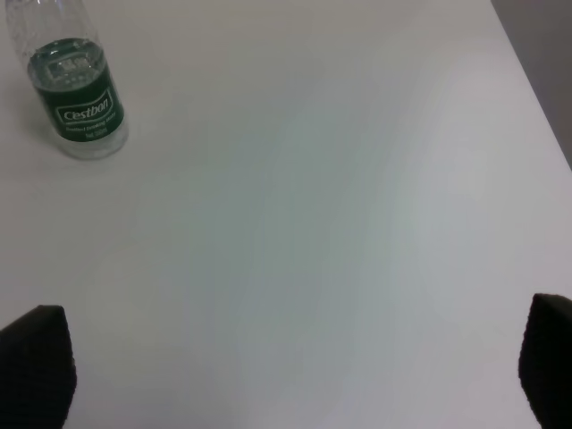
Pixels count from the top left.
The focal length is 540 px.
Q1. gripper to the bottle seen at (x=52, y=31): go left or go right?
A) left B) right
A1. A

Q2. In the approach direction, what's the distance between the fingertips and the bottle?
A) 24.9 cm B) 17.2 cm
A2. A

